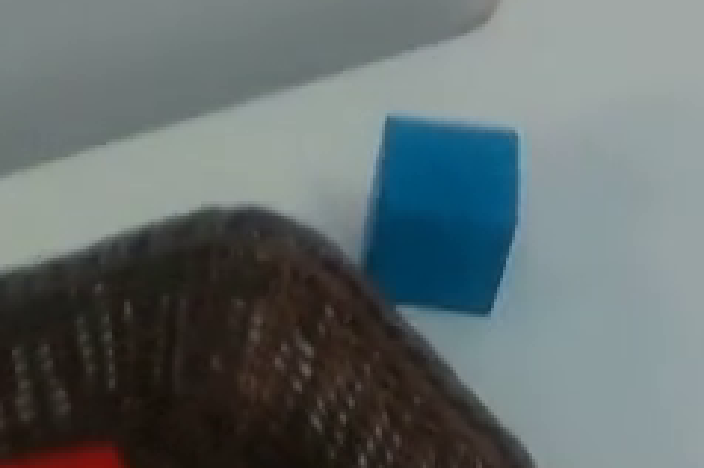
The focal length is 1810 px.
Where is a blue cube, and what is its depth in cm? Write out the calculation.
Position in the image: (445, 202)
Opposite edges: (430, 305), (455, 126)
Span in the image = sqrt((455 - 430)^2 + (305 - 126)^2) = 181 px
True span: about 6.5 cm
Depth = focal length * true span / span in the image = 1810 * 6.5 / 181 = 65.0 cm
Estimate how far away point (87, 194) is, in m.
0.70
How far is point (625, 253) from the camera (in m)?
0.69
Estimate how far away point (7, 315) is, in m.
0.56
